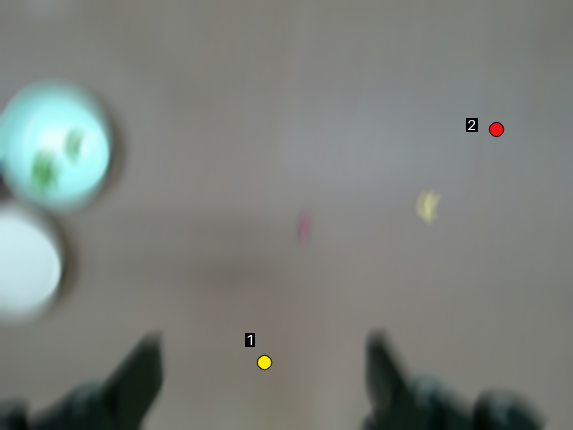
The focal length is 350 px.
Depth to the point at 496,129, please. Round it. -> Around 60 cm.
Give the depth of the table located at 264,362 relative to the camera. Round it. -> Around 66 cm.
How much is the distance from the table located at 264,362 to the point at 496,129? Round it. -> Around 59 cm.
